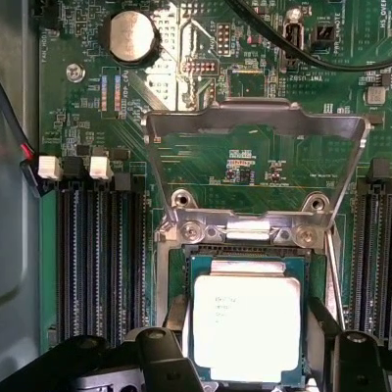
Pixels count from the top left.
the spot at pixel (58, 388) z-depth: 0.085 m
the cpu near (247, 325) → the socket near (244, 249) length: 0.030 m
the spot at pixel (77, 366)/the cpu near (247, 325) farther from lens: the cpu near (247, 325)
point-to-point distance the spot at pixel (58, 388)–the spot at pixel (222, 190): 0.098 m
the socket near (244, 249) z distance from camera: 0.157 m
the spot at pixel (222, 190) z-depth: 0.162 m
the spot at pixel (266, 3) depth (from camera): 0.156 m
